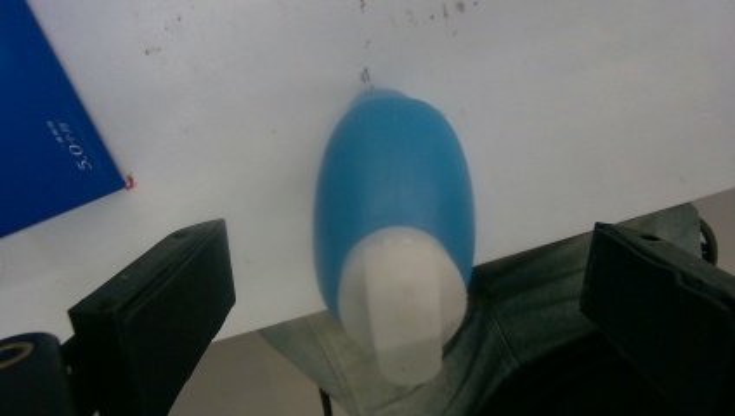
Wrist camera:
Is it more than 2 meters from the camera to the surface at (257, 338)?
No
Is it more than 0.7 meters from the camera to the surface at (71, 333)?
No
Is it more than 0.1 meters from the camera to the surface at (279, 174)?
Yes
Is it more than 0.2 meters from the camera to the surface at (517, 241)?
Yes
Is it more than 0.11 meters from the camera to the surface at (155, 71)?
Yes
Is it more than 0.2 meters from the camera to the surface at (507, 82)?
Yes
